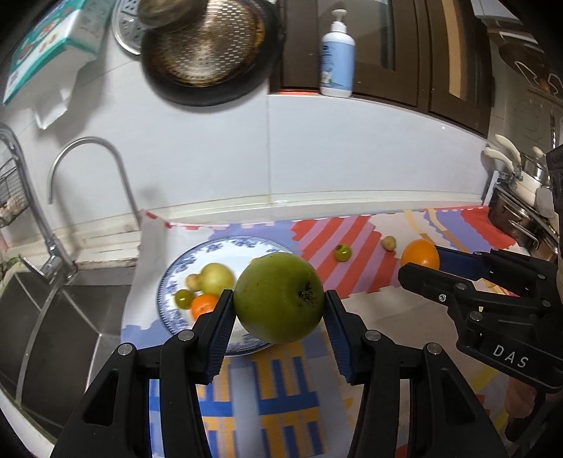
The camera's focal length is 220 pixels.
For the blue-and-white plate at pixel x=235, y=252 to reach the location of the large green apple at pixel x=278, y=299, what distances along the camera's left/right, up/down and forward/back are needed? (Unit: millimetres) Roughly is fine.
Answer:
right: 72; down: 6; back: 260
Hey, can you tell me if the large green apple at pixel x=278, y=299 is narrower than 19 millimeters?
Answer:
No
